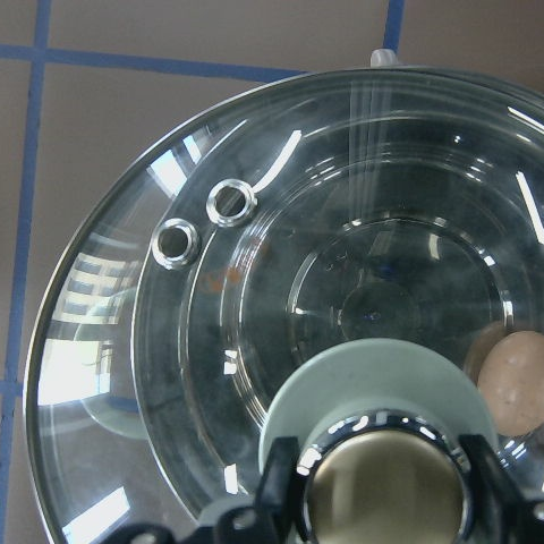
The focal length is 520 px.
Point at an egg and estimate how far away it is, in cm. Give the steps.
Location: (518, 382)
Opposite edges: (504, 338), (542, 422)
Apparent span = √((542 - 504)² + (422 - 338)²) = 92 px
True span ≈ 4.5 cm
Distance = focal length × true span / apparent span = 520 × 4.5 / 92 = 25.4 cm
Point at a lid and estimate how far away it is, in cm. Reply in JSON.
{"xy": [251, 260], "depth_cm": 24.7}
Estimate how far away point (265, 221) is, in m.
0.238
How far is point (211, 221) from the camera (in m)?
0.221
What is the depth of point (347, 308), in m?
0.281
